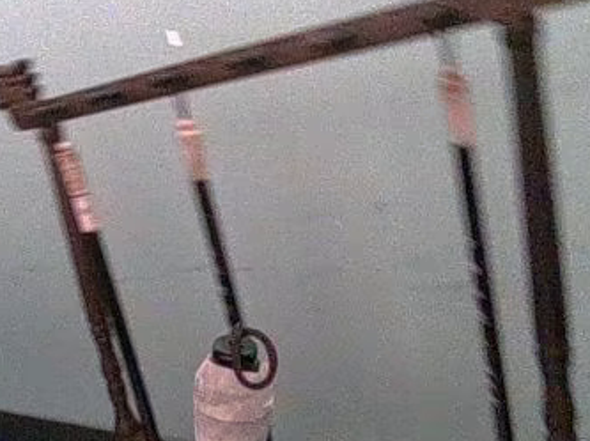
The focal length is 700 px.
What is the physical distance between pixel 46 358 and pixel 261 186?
1.192 ft

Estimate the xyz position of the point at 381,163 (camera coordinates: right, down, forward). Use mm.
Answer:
(54, -36, 467)

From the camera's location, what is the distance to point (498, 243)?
1.478ft

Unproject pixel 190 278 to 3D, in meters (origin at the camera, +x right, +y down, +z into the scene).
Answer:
(-0.089, 0.049, 0.582)

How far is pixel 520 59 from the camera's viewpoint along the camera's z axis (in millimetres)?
251

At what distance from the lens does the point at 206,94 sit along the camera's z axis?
512mm

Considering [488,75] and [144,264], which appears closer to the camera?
[488,75]

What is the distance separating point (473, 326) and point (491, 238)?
0.211 feet

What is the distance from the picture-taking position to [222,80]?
0.31m

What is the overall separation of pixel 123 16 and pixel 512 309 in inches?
13.60

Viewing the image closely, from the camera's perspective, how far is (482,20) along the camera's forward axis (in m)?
0.25

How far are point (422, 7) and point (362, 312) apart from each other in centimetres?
29.2

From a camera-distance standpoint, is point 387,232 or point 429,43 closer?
point 429,43

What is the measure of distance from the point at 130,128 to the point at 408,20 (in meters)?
0.34

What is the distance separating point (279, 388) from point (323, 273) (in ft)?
0.39

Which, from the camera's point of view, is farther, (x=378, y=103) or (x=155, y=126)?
(x=155, y=126)

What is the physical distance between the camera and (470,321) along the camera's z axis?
0.48 m

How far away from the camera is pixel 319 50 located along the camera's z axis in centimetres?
27.9

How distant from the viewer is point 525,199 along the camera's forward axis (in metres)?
0.26

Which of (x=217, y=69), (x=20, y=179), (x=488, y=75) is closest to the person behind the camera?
(x=217, y=69)

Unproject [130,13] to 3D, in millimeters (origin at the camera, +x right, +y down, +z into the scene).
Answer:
(-124, -157, 519)

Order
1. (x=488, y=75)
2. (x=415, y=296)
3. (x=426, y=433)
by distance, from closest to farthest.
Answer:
(x=488, y=75) < (x=415, y=296) < (x=426, y=433)

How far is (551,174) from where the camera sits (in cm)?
26.2
